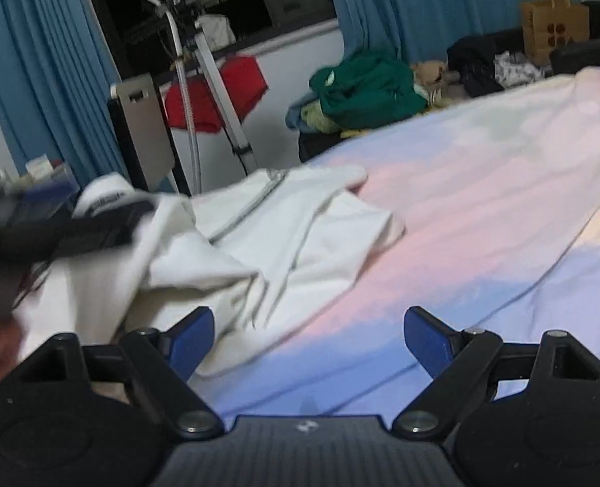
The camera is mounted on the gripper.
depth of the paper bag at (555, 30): 1.126 metres
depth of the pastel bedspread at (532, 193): 0.357 metres
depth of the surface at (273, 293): 0.349 metres
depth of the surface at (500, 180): 0.394 metres
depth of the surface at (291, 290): 0.354 metres
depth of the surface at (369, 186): 0.468 metres
